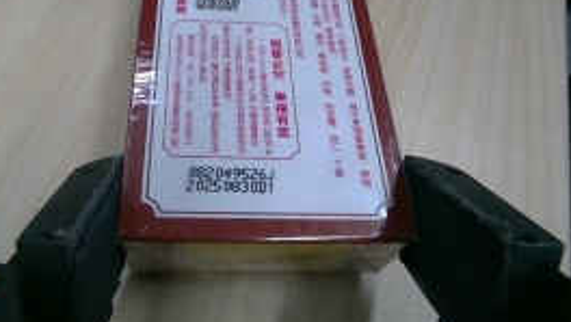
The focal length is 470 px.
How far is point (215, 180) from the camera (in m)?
0.08
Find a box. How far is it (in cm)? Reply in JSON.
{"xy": [264, 189], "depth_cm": 8.2}
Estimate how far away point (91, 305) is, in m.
0.07
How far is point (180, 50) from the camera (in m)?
0.10
